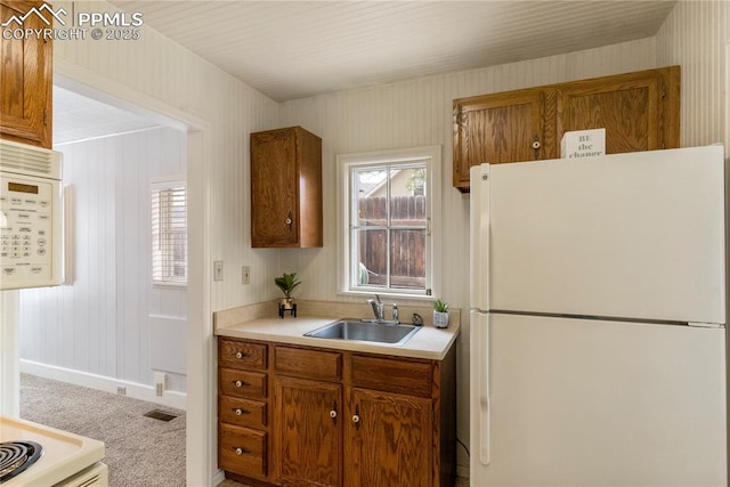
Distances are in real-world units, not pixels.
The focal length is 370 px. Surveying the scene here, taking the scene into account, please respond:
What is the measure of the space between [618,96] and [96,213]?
4368 millimetres

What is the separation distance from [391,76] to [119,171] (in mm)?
2800

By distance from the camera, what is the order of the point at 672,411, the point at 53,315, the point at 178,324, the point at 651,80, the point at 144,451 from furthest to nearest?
the point at 53,315 → the point at 178,324 → the point at 144,451 → the point at 651,80 → the point at 672,411

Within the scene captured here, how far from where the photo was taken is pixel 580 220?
1293 millimetres

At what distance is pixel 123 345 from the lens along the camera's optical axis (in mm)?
3535

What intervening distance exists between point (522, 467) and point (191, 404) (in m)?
1.86

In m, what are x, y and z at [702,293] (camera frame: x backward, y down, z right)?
(-1.17, 0.16, 1.06)

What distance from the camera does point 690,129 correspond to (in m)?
1.62

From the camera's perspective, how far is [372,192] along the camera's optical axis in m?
2.73

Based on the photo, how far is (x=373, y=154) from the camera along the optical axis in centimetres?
261

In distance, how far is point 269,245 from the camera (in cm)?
256

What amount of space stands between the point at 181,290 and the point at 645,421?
10.6ft

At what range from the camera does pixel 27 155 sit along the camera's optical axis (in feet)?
3.69

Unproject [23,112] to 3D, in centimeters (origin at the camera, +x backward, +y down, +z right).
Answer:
(-117, -41, -107)

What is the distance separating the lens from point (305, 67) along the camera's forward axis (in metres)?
2.34

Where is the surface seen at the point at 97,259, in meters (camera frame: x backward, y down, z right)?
(-3.70, 0.16, -2.66)

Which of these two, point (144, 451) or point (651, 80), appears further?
point (144, 451)

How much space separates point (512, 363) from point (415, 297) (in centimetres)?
116

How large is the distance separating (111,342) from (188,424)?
6.40ft

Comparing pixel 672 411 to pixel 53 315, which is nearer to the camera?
pixel 672 411

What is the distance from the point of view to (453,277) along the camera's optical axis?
2412mm

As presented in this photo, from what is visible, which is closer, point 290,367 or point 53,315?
point 290,367

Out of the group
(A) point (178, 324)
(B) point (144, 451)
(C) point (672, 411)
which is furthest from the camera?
(A) point (178, 324)
